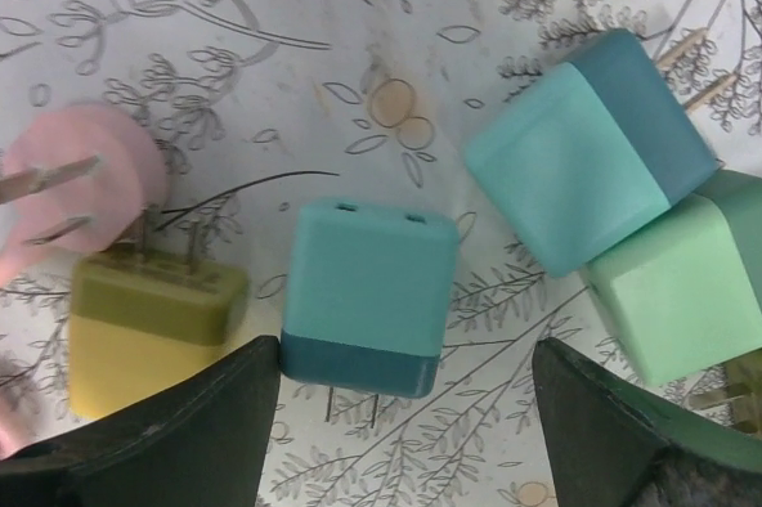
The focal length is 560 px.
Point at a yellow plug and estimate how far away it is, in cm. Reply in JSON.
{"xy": [156, 301], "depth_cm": 13.7}
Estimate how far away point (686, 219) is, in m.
0.13
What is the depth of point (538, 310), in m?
0.16
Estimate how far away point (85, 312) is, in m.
0.14
